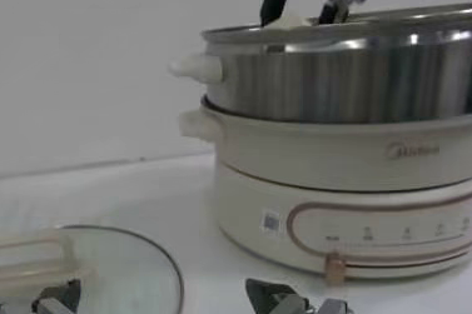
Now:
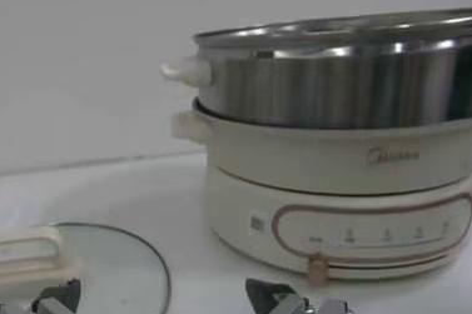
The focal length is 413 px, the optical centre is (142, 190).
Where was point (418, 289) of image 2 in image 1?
[437, 288]
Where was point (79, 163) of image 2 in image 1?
[82, 165]
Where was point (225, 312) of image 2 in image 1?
[237, 313]
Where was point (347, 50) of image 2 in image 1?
[361, 42]
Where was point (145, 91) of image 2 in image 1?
[149, 92]
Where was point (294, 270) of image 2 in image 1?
[310, 270]
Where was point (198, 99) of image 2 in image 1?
[207, 96]
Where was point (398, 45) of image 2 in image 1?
[415, 37]
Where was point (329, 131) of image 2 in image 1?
[346, 126]
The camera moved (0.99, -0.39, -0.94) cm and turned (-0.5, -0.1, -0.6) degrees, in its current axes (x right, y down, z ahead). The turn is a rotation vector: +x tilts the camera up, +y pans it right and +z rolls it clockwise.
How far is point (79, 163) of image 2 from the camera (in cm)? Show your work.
In image 1: (82, 165)
Lens distortion: small
With the camera's turn undone = (82, 165) rotated by (0.5, 0.1, 0.6) degrees = (83, 161)
Disparity in x = 83 − 79 = 4 px, too small to triangulate
Depth by eye ≈ 76.6 cm
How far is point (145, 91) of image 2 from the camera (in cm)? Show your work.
In image 1: (149, 92)
Lens distortion: small
With the camera's turn undone = (149, 92) rotated by (0.5, 0.1, 0.6) degrees = (151, 88)
Disparity in x = 151 − 145 = 6 px, too small to triangulate
Depth by eye ≈ 72.5 cm
